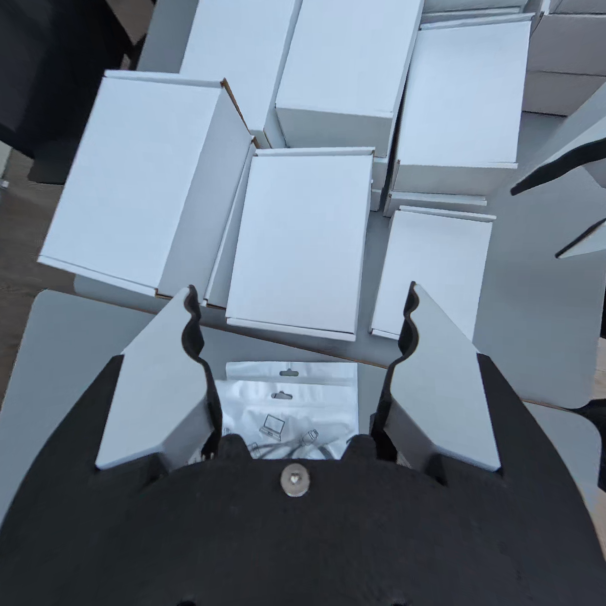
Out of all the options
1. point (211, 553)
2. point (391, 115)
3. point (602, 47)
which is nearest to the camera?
point (211, 553)

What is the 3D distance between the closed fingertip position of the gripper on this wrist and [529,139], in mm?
402

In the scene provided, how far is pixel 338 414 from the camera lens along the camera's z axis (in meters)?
0.273

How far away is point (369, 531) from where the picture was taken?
0.143ft

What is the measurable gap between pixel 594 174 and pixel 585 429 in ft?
0.792

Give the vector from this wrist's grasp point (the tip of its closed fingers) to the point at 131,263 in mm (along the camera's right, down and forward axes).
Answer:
(-115, -13, 18)

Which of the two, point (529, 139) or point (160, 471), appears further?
point (529, 139)

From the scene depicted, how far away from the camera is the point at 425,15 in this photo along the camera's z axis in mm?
267

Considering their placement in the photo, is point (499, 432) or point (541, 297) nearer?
point (499, 432)

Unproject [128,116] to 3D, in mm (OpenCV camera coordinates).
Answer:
(-129, -137, 187)

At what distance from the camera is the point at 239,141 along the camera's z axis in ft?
0.683

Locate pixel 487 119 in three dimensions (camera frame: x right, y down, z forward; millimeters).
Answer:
(177, -176, 244)

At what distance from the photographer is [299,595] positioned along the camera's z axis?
0.123ft

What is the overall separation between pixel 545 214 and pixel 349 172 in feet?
0.950

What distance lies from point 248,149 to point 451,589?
0.877 feet

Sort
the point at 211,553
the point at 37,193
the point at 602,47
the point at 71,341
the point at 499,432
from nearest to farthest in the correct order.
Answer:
the point at 211,553
the point at 499,432
the point at 602,47
the point at 71,341
the point at 37,193

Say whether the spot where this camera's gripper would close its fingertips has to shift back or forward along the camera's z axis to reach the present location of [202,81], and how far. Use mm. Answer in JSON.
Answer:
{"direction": "forward", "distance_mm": 25}

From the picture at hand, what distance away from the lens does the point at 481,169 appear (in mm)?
242

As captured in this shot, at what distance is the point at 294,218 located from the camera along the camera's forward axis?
0.692 ft

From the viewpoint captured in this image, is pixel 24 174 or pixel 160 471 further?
pixel 24 174

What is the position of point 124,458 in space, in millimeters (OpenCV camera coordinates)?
(-41, 35, 58)

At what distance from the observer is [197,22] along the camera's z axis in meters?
0.256

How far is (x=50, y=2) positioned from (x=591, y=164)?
3.381 feet

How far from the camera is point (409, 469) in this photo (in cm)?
5.2

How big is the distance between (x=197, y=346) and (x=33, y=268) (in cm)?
199.9

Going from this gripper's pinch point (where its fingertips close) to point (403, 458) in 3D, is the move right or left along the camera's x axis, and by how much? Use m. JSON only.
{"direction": "right", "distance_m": 0.028}

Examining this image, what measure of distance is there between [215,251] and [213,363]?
0.181 m
